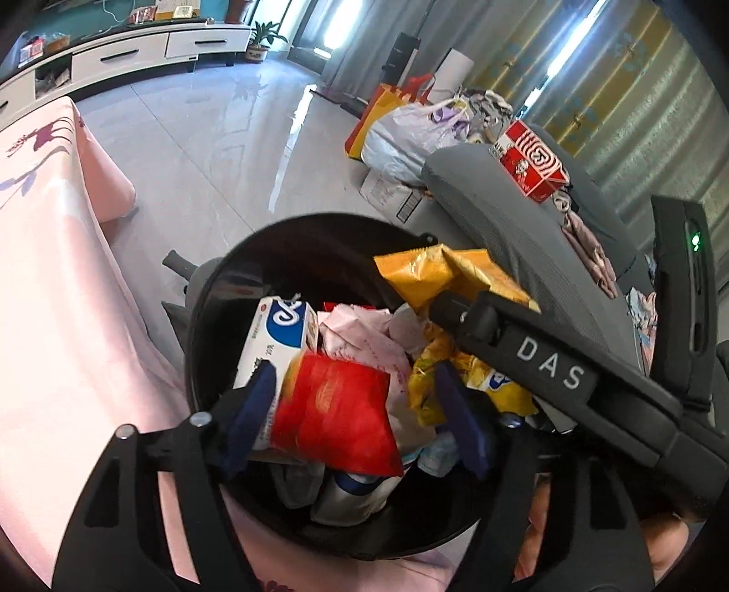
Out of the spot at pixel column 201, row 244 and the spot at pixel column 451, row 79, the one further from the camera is the spot at pixel column 451, row 79.
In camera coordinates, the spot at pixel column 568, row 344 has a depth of 0.06 m.
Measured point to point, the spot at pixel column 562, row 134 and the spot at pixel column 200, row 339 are 1.80 m apart.
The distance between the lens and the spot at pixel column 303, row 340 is 0.20 m.
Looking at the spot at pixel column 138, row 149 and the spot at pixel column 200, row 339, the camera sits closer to the spot at pixel column 200, row 339.
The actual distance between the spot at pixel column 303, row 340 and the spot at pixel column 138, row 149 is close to 1.01 m.
